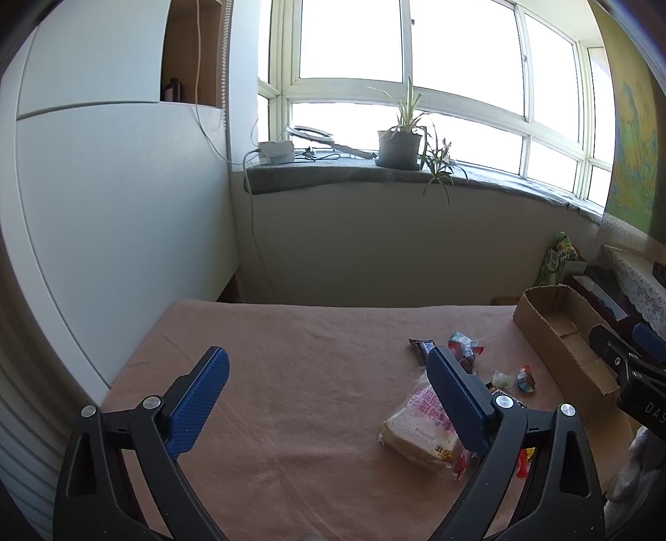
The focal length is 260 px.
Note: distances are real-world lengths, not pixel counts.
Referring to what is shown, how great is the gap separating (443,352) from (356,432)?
0.201 meters

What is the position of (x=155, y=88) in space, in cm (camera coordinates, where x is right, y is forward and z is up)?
(-31.4, 29.0, 34.3)

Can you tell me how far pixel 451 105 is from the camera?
113.4 centimetres

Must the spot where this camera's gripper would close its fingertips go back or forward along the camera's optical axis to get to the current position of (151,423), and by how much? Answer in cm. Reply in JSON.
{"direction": "back", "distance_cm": 7.7}

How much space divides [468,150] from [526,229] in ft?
2.670

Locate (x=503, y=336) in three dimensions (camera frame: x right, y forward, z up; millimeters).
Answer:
(300, 354, -102)

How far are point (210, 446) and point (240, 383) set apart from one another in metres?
0.098

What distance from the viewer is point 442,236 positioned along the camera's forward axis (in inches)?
30.06

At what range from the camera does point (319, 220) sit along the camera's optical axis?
755mm

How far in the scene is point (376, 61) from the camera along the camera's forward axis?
3.480 ft

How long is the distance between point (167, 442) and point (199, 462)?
0.720ft

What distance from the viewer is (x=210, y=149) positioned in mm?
562

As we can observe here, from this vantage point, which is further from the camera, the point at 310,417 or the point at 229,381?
the point at 229,381

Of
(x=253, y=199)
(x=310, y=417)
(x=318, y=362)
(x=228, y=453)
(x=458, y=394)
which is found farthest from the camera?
(x=253, y=199)

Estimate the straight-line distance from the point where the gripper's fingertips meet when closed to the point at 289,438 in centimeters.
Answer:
17.8

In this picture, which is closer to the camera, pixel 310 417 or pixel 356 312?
pixel 310 417

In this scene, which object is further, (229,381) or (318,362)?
(318,362)

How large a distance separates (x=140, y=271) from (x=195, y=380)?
0.391m

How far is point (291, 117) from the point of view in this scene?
123.4cm

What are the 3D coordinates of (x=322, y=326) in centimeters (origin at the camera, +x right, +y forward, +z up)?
(-0.8, 39.8, -7.7)

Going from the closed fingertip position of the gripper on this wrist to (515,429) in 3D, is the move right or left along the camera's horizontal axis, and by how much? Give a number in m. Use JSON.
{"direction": "right", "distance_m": 0.055}

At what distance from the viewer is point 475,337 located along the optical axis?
1.183 feet

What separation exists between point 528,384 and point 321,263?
675 mm

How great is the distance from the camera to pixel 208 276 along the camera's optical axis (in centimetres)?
62.6

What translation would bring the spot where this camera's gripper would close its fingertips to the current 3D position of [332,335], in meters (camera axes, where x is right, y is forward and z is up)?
(0.007, 0.250, -0.053)

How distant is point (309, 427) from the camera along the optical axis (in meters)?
0.249

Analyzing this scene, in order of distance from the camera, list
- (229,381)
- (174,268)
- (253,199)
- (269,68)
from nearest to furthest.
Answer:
(229,381), (174,268), (253,199), (269,68)
